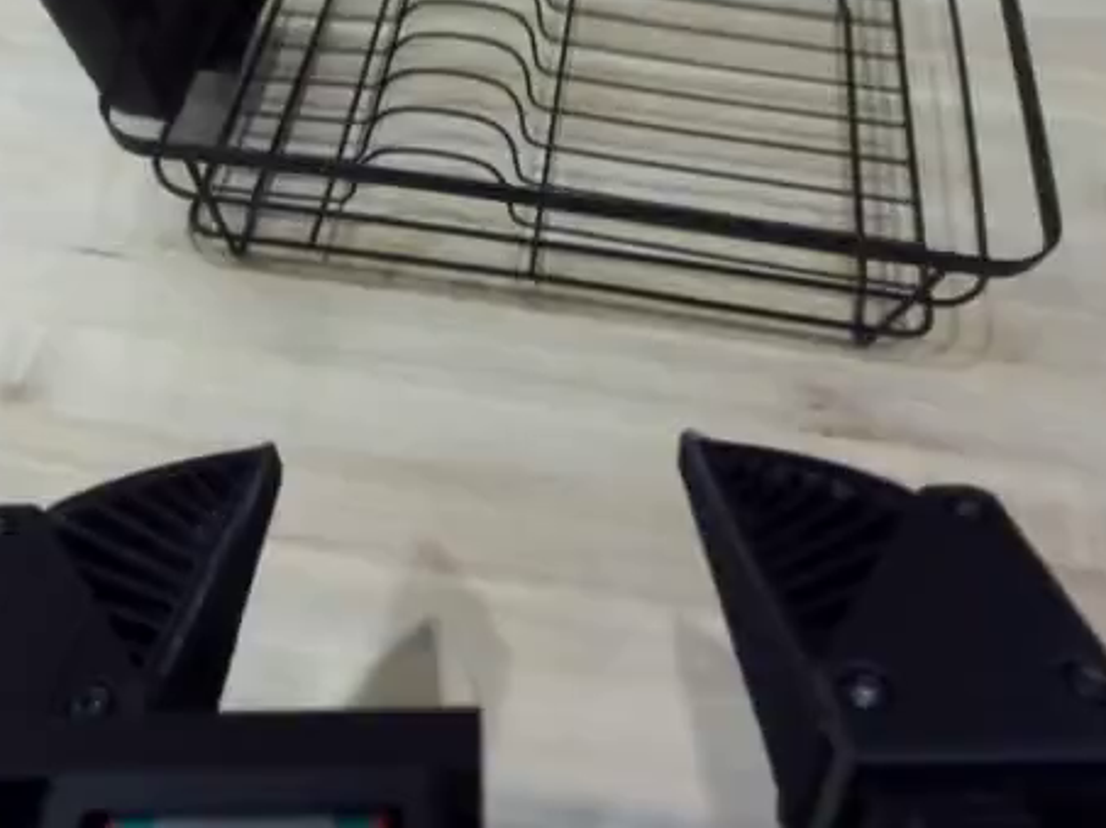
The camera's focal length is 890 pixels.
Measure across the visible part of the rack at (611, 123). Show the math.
Actual size ≈ 46.7 cm
Edges: (107, 126), (1047, 153)
Size in the image = sqrt((1047 - 107)^2 + (153 - 126)^2) = 940 px
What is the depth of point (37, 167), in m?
0.485
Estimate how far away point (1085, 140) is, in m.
0.508
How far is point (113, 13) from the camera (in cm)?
39.6
